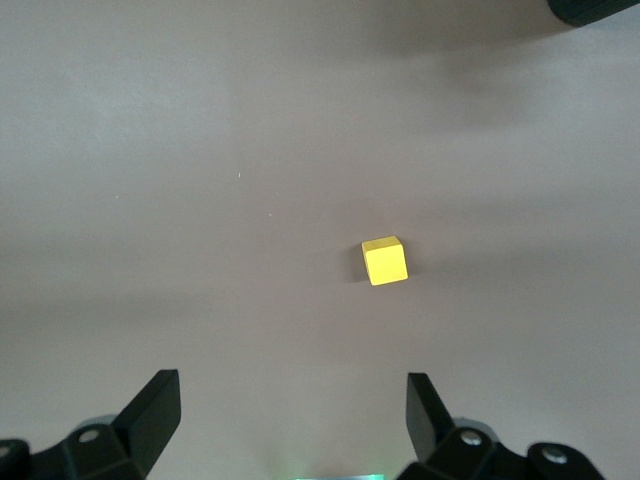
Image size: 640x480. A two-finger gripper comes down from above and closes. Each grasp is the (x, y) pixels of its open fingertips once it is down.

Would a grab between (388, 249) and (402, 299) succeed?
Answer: No

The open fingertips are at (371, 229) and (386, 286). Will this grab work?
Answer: Yes

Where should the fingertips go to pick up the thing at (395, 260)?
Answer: [[357, 263], [408, 253]]

